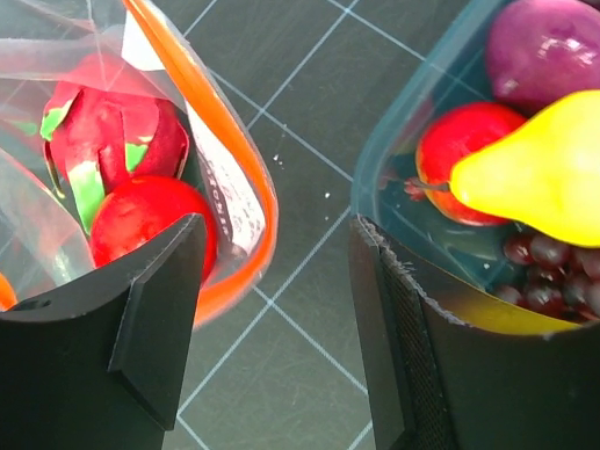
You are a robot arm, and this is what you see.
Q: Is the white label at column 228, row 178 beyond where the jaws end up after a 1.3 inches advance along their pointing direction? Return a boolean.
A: true
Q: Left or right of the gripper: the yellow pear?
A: right
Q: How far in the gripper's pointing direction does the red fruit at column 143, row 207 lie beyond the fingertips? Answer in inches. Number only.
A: 2.9
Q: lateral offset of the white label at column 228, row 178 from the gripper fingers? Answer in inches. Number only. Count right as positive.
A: -0.9
